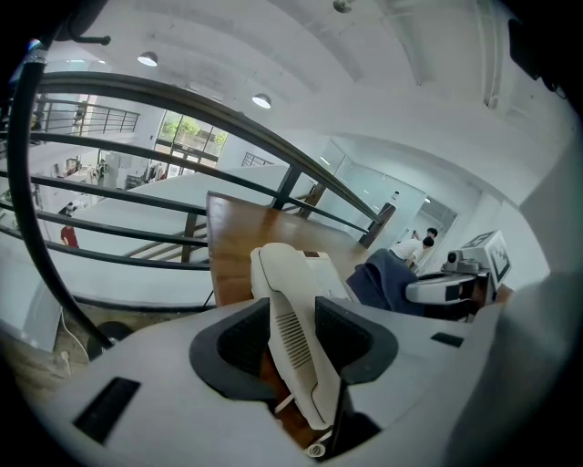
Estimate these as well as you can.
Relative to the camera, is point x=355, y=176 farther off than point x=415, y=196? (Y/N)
Y
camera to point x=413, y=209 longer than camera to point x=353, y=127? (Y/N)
Y
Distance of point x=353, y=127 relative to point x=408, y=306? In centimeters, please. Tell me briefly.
Looks like 415 centimetres.
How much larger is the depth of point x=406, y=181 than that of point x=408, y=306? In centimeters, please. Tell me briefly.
By about 369 centimetres.
